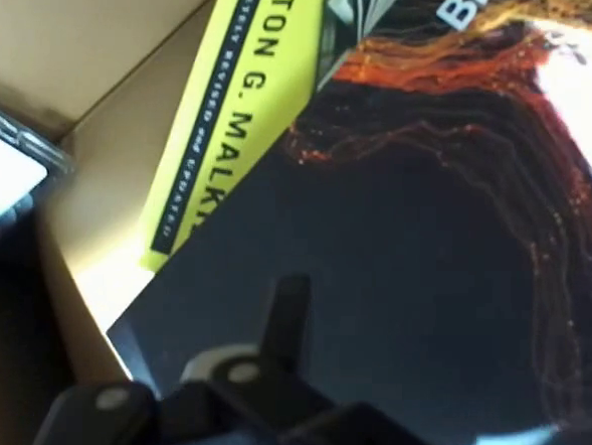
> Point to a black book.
(431,242)
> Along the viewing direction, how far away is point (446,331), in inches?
6.9 inches.
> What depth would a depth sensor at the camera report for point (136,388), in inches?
4.5 inches.
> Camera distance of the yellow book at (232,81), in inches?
10.2 inches.
